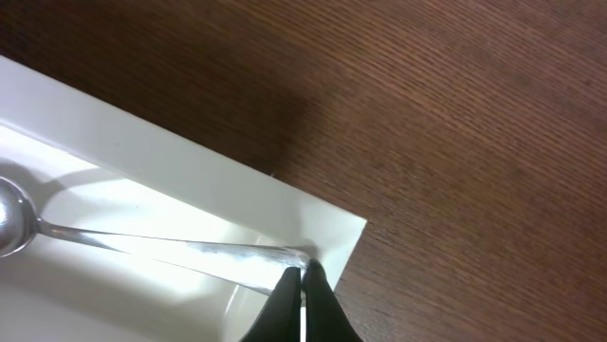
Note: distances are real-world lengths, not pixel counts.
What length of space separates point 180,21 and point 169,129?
51 millimetres

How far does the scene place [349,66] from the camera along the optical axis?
153 mm

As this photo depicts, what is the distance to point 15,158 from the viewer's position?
0.140 m

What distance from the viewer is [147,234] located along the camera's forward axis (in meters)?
0.149

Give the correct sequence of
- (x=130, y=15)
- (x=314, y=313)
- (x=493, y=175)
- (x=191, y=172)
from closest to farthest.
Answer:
1. (x=314, y=313)
2. (x=191, y=172)
3. (x=130, y=15)
4. (x=493, y=175)

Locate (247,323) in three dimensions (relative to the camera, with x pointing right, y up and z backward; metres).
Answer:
(-0.026, -0.075, -0.149)

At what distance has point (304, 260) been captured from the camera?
0.356ft

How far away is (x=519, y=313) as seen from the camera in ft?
0.564

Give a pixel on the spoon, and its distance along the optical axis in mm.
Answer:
[142, 238], 146 mm

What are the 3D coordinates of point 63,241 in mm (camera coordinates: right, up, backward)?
(-114, -35, -146)

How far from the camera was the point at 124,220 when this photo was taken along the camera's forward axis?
147mm

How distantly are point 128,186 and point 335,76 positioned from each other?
0.113 meters

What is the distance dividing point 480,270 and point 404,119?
0.307 ft

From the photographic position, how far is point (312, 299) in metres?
0.071

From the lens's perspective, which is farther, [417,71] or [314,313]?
[417,71]

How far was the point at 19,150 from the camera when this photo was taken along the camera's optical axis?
139mm

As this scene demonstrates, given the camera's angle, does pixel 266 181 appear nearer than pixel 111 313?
Yes

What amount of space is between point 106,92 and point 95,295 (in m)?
0.099
